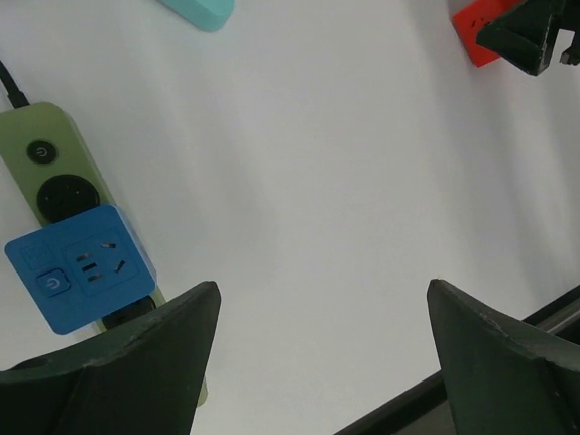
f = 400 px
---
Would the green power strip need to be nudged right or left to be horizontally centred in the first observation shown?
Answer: Right
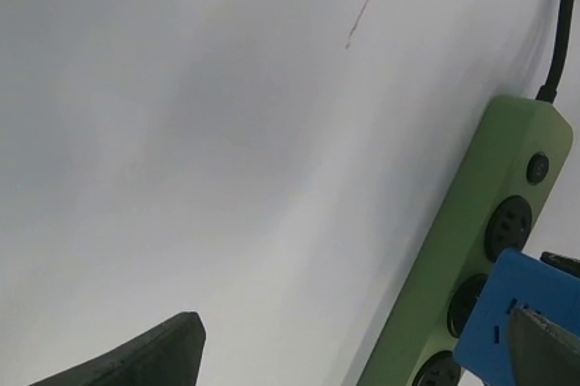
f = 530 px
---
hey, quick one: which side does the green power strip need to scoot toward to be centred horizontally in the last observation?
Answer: Left
